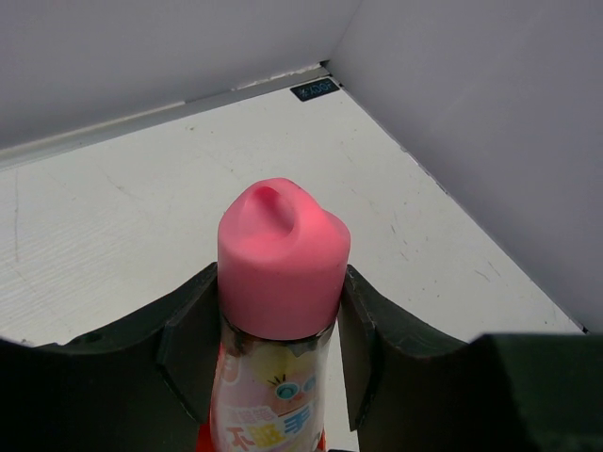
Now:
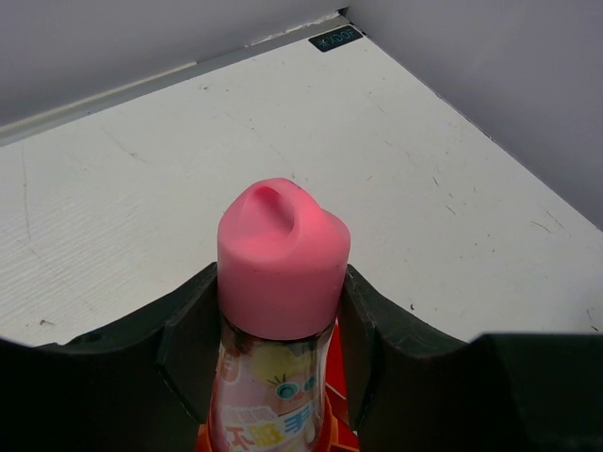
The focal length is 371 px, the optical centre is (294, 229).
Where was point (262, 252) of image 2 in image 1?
moved
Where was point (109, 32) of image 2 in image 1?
[109, 75]
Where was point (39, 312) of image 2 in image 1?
[20, 331]
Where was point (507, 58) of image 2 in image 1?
[463, 124]
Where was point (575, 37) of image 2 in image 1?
[516, 115]
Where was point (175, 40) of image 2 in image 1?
[168, 83]
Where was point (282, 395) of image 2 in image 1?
moved
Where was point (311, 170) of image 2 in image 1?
hidden
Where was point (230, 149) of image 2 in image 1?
[210, 188]
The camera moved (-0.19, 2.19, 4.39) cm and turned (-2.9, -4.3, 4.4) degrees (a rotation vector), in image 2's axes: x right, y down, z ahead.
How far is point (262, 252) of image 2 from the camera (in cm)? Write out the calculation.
Same point in image 1: it moved, so can't triangulate
Estimated depth: about 10.4 cm
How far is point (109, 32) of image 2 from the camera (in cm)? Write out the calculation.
Same point in image 1: (109, 75)
Lens distortion: small
Without the rotation = (109, 75) rotated by (2.9, 4.3, -4.4) degrees = (127, 72)
Disparity in y = 72 - 32 = 40 px
Pixels from centre = 72 - 229 = -157 px
Depth = (focal length * move down - pixels from centre * move ahead) / disparity = (371 * 2.19 - (-157) * 4.39) / 40 = (812.49 - (-689.23)) / 40 = 1501.72 / 40 = 37.5 cm
